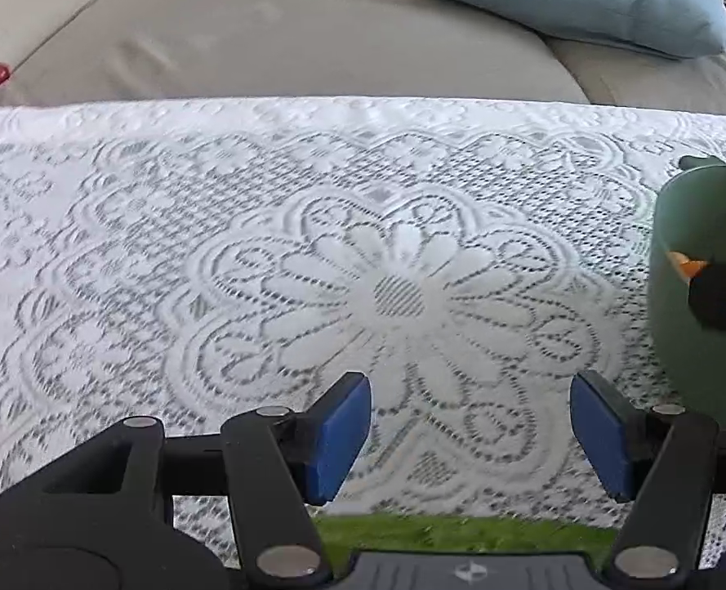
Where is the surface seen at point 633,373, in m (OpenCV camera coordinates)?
(0.143, 0.045, 0.304)

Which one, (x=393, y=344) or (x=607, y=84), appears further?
(x=607, y=84)

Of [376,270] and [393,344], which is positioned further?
[376,270]

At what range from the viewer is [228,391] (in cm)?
29.2

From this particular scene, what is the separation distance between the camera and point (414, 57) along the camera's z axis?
64.4 centimetres

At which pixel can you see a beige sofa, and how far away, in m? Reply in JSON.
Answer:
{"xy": [304, 20], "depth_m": 0.704}

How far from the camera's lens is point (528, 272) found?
0.367 metres

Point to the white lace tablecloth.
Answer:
(181, 265)

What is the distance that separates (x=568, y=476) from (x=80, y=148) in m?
0.447

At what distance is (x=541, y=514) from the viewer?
0.243 meters

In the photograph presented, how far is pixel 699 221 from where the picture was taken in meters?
0.320

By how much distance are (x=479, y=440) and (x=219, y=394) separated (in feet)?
0.414

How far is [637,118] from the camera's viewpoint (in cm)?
56.1

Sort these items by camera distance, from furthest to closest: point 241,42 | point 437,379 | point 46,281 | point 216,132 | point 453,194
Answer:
1. point 241,42
2. point 216,132
3. point 453,194
4. point 46,281
5. point 437,379

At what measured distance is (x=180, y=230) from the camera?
1.275 ft

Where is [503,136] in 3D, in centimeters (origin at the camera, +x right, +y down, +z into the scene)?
(12.0, -13.7, 50.5)

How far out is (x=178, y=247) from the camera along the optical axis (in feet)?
1.232

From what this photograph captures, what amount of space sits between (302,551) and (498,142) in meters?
0.474

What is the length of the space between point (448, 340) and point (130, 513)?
0.857 ft
